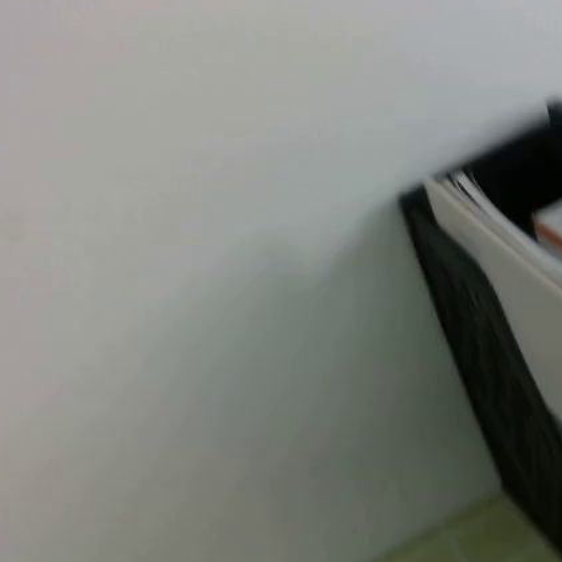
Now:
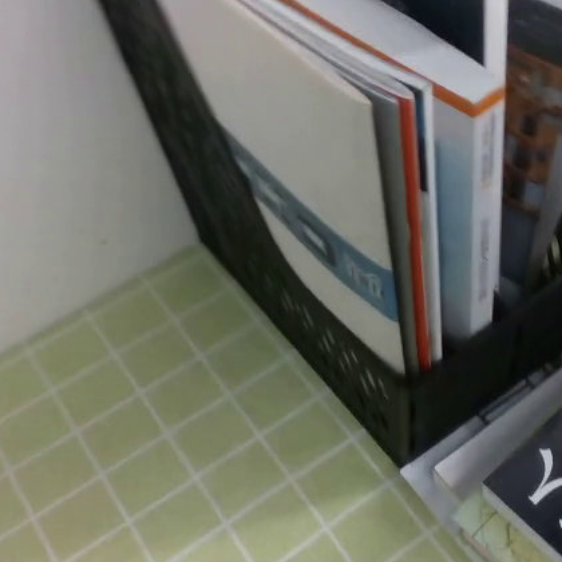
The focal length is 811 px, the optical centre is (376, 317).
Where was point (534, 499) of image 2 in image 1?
out of view
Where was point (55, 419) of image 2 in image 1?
out of view
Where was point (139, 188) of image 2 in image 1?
[446, 440]
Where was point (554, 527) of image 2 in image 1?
out of view
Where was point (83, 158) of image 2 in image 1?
[396, 415]
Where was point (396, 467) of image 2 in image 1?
out of view
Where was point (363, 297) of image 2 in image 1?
out of view
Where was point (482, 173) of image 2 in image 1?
out of view
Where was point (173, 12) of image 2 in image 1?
[510, 305]
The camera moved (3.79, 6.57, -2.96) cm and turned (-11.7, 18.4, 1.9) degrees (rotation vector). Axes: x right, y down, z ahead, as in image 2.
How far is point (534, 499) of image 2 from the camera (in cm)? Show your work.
Match in image 1: out of view, so can't triangulate
Estimated depth: about 43.2 cm
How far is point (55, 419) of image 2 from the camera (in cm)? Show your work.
Match in image 1: out of view, so can't triangulate
Estimated depth: about 58.4 cm
